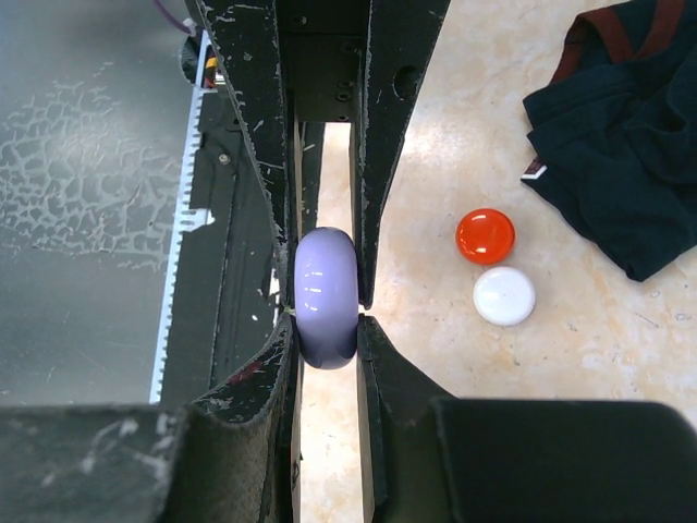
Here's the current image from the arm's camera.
gripper aperture needed for the white disc at [504, 293]? Reply in plain English.
Answer: My estimate is 4.8cm.
width check, the red disc at [485, 239] vs 10cm: is it wider
Reply YES or NO.
Answer: NO
what is distance of the white disc at [504, 293] to the camera
Reply in plain English.
Answer: Close to 34.8cm.
For this image, determine the depth of the red disc at [485, 239]. Reply in plain English.
Answer: Somewhere near 35.9cm.
